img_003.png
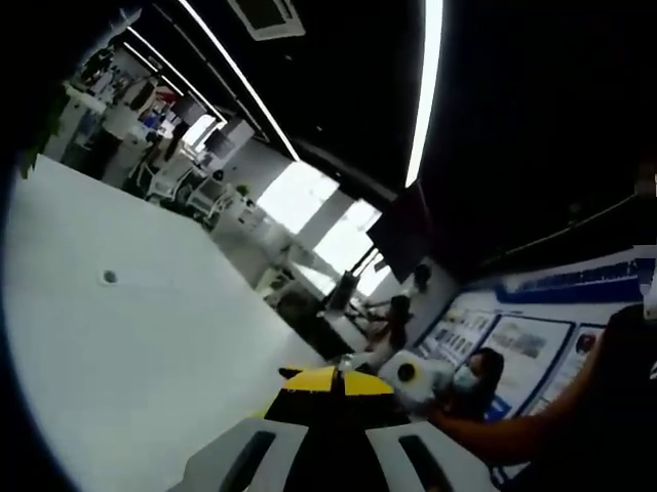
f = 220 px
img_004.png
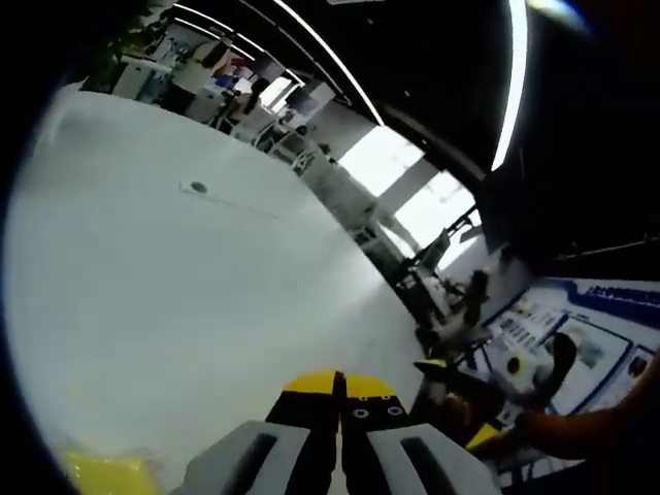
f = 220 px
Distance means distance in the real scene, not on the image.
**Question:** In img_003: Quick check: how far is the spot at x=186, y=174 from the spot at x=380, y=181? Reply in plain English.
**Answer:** They're about 348 centimetres apart.

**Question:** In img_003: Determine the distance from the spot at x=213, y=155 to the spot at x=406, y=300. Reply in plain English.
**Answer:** roughly 370 centimetres

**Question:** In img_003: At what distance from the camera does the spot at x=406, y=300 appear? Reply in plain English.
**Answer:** Close to 172 centimetres.

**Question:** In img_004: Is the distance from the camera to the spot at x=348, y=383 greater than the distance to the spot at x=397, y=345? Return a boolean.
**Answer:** False

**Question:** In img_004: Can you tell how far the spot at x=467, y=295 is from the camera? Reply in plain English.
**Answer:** 150 centimetres from the camera.

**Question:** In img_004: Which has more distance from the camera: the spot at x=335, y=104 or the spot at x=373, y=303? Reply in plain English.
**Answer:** The spot at x=335, y=104 sits farther back.

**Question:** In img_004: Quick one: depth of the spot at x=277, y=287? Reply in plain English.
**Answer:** Around 36 centimetres.

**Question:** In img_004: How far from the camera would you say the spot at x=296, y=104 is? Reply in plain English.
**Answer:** Maybe 274 centimetres.

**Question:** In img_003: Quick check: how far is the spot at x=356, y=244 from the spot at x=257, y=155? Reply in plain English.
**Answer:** I get 387 centimetres.

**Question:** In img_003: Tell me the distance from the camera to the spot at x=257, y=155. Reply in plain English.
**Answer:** The spot at x=257, y=155 sits about 530 centimetres away.

